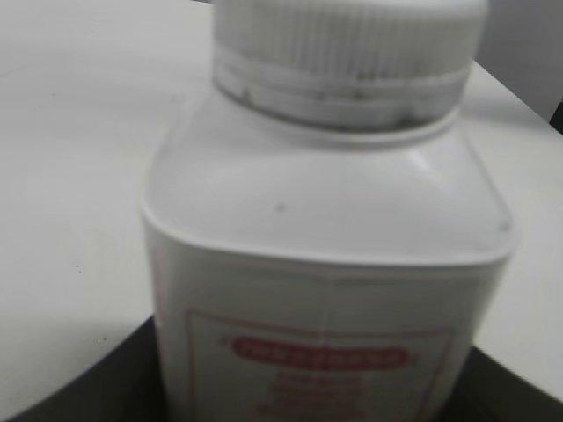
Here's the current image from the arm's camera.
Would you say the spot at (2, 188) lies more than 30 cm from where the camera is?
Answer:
no
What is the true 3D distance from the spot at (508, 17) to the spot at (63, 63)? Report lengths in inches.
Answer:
21.1 in
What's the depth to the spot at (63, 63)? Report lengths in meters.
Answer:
0.324 m
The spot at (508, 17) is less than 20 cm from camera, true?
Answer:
no
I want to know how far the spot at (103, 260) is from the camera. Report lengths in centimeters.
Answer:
16.1 cm
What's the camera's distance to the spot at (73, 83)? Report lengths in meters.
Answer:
0.295 m
